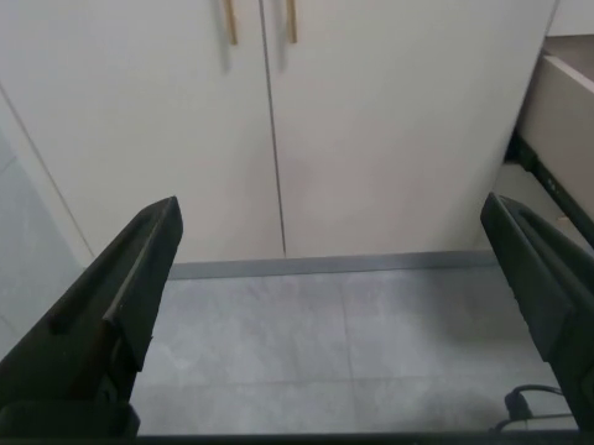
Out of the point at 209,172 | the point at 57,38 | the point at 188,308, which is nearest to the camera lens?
the point at 57,38

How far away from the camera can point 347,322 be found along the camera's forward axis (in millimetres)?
885

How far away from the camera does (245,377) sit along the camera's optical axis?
2.604 ft

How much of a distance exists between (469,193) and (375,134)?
9.53 inches

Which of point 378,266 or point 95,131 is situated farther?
point 378,266

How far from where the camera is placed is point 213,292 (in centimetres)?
97.1

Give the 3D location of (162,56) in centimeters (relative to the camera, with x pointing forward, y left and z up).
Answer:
(57.2, 19.2, 23.8)

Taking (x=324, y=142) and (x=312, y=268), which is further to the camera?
(x=312, y=268)

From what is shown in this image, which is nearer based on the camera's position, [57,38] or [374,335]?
[57,38]

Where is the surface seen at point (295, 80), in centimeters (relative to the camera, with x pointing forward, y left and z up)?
(60.4, 0.3, 21.4)

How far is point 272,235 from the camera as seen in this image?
830mm

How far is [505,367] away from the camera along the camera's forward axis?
2.539 ft

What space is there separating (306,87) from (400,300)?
0.546 m

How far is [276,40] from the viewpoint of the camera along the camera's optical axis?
22.13 inches

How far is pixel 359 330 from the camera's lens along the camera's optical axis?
2.840 ft

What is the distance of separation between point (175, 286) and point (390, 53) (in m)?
0.720

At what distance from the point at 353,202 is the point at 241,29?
1.204ft

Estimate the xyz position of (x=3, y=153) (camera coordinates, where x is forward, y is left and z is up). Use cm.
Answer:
(63.9, 47.1, 11.0)

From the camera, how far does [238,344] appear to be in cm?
85.5

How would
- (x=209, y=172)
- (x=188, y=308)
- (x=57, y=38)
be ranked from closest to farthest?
(x=57, y=38) < (x=209, y=172) < (x=188, y=308)

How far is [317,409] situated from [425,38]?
0.654 metres

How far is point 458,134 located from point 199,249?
551 millimetres

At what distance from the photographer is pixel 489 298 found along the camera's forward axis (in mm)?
904
